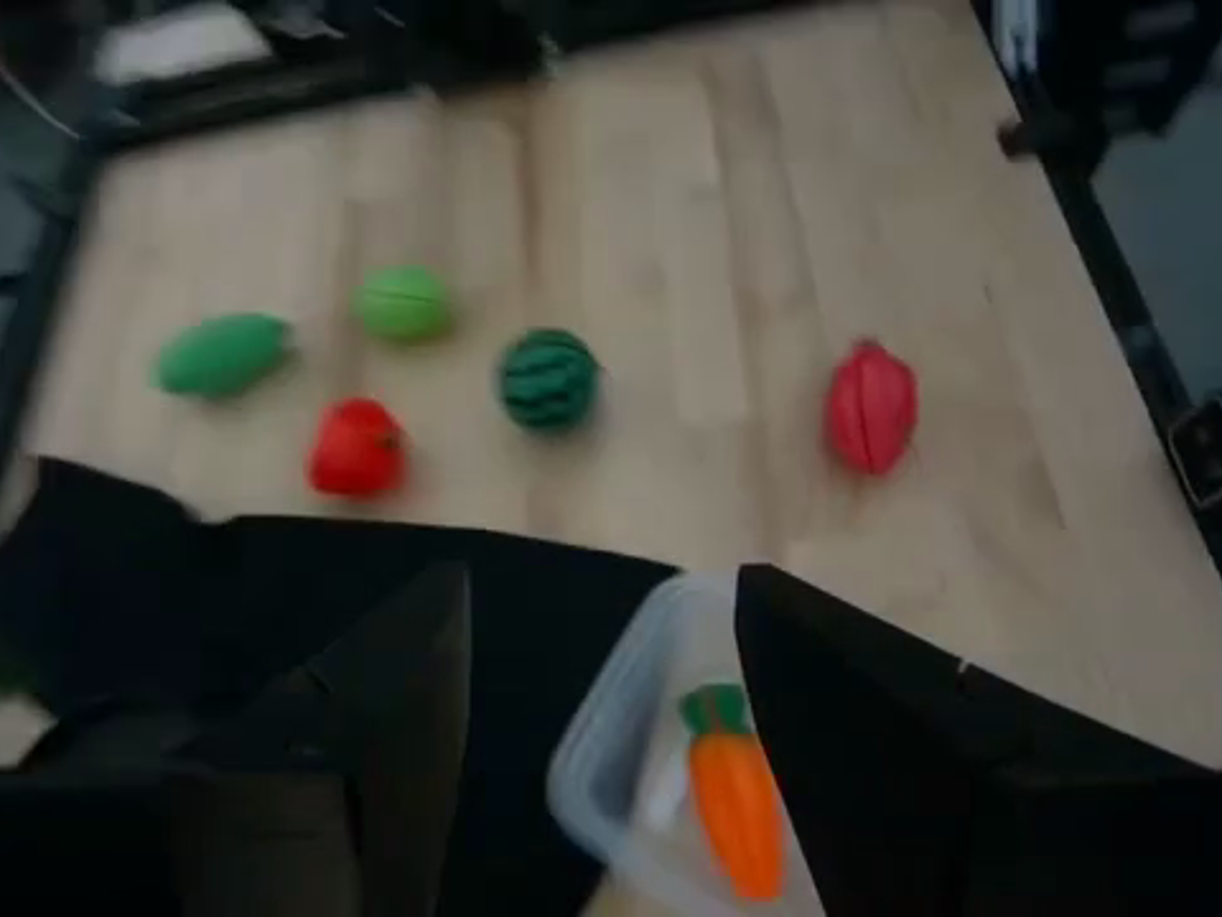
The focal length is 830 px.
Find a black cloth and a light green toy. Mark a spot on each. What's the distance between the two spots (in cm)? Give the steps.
Black cloth: pixel (151, 607), depth: about 49.9 cm
Light green toy: pixel (400, 304), depth: about 54.2 cm
Gap across the image: about 24.1 cm
Depth gap = 54.2 - 49.9 = 4.3 cm
Distance = sqrt(gap across the image^2 + depth gap^2) = sqrt(24.1^2 + 4.3^2) = 24.5 cm
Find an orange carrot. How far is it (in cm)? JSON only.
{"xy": [734, 785], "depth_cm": 36.3}
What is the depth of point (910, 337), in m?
0.50
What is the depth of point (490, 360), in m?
0.55
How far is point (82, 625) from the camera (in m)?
0.50
